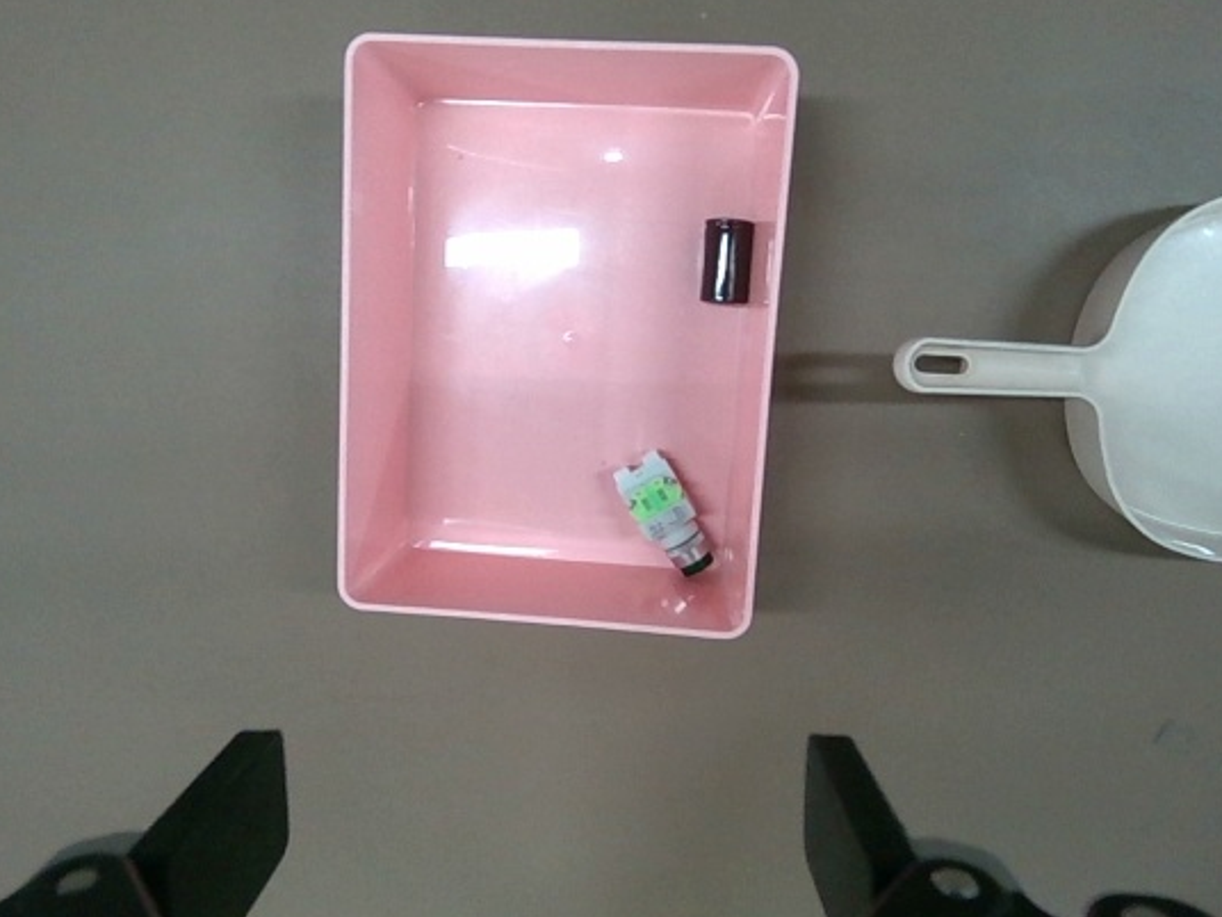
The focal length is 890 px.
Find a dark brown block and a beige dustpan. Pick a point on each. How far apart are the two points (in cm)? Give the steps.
Dark brown block: pixel (723, 263), depth ≈ 54.5 cm
Beige dustpan: pixel (1209, 409), depth ≈ 56.1 cm
Difference in the image plane ≈ 32.7 cm
Depth difference = 56.1 − 54.5 = 1.6 cm
Distance = √(difference in the image plane² + depth difference²) = √(32.7² + 1.6²) = 32.7 cm
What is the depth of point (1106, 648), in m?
0.590
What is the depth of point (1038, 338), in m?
0.568
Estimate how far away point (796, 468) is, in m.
0.588
